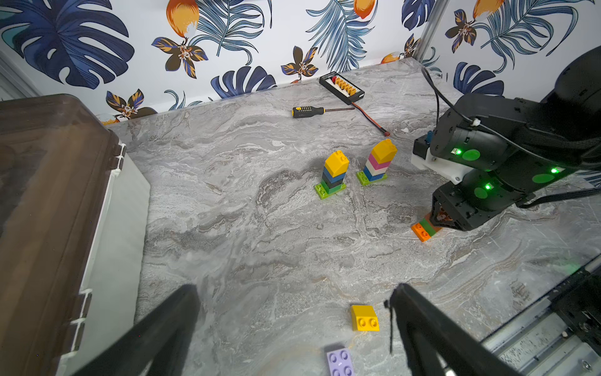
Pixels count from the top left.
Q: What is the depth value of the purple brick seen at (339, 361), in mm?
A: 287mm
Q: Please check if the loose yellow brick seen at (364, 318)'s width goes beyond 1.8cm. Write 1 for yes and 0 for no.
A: 1
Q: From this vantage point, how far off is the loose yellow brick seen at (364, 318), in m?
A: 0.308m
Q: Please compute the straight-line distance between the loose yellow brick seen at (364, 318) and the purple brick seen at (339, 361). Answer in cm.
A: 6.2cm
